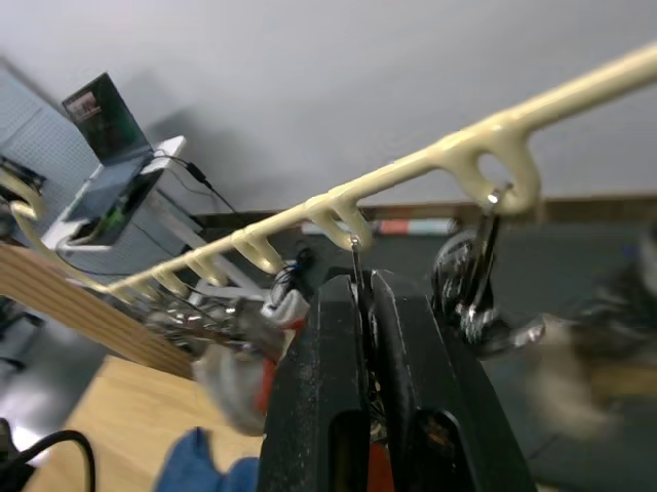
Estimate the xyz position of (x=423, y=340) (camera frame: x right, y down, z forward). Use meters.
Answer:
(0.016, 0.017, 0.068)

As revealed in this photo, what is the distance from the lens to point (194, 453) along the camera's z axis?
1.350 feet

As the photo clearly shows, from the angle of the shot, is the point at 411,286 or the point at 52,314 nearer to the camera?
the point at 411,286

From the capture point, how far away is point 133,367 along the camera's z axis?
0.572 metres

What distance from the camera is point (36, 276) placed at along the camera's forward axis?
1.494 ft

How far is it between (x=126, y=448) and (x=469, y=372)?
0.546 meters

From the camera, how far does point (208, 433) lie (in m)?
0.430

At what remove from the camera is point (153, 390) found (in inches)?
20.49

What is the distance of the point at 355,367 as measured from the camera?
0.064 metres

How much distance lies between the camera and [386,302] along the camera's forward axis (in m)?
0.080

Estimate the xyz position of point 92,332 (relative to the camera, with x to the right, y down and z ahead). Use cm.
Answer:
(-30.1, 11.7, 50.6)

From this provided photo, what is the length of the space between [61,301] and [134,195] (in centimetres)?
62.7

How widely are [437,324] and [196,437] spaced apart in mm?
428

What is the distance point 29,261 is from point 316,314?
511 mm

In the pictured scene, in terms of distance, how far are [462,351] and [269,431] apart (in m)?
0.035

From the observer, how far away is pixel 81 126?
1.341m

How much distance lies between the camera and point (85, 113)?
1.295 meters

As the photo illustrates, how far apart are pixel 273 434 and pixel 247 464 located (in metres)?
0.366

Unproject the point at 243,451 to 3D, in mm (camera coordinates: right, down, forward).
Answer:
(-84, 209, 395)
